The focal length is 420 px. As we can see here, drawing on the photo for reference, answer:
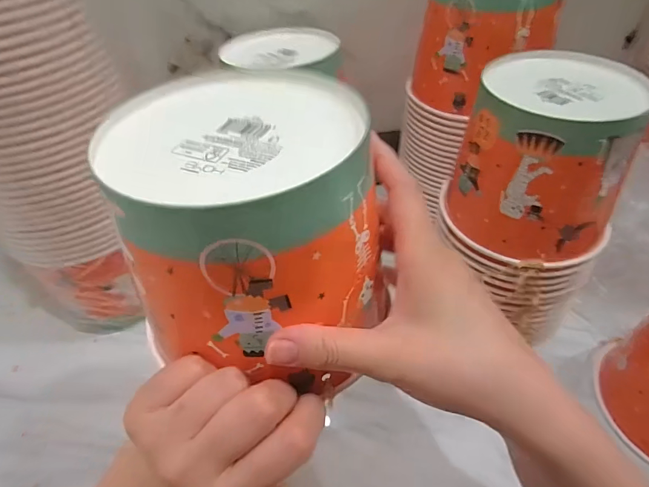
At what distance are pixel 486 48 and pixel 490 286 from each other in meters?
0.240

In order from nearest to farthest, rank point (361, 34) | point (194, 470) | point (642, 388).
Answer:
point (194, 470) < point (642, 388) < point (361, 34)

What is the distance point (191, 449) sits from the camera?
7.58 inches

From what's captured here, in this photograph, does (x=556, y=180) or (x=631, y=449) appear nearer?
(x=556, y=180)

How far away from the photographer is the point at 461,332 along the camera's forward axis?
19.8cm

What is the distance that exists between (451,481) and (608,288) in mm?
280

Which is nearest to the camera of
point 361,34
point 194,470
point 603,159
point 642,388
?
point 194,470

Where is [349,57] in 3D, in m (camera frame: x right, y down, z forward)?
(0.033, -0.244, 0.555)

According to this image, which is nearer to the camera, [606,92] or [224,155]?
[224,155]

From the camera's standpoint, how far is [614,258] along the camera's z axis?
471mm

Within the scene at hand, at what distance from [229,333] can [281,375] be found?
40mm

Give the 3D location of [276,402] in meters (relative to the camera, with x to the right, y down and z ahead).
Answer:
(-0.022, 0.073, 0.195)

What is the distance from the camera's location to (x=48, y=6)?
31.5 cm

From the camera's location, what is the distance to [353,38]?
544 mm

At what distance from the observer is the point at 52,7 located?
1.042 feet

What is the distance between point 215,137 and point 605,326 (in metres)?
0.485

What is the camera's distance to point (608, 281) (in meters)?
0.477

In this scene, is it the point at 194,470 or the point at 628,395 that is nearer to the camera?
the point at 194,470

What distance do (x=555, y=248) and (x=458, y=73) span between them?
21.3cm

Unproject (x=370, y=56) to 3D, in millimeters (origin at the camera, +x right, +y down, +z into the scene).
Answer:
(61, -251, 566)

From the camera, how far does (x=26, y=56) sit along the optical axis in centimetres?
31.6

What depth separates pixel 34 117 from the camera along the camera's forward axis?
1.128 feet

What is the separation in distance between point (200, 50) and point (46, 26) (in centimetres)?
22.6
